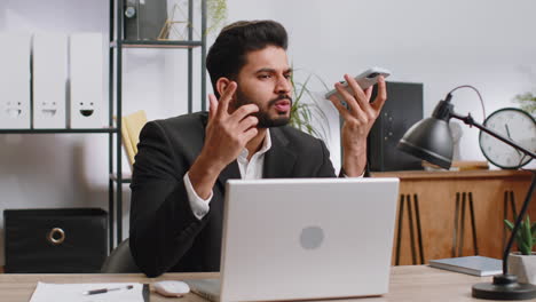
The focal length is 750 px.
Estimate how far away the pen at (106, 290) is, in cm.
144.4
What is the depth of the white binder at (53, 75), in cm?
303.1
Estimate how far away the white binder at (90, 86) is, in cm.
304.3
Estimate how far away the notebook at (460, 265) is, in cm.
177.3
